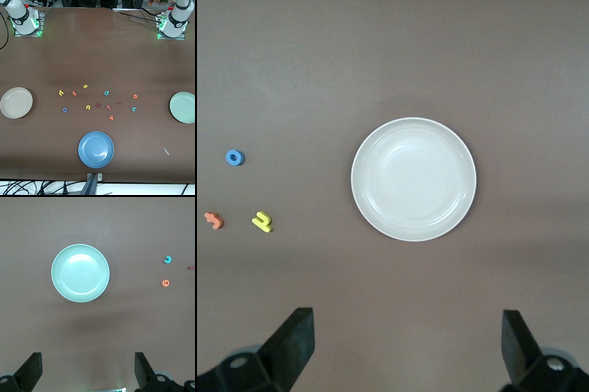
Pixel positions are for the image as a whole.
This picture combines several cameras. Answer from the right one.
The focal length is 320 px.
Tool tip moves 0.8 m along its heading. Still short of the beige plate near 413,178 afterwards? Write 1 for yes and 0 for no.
0
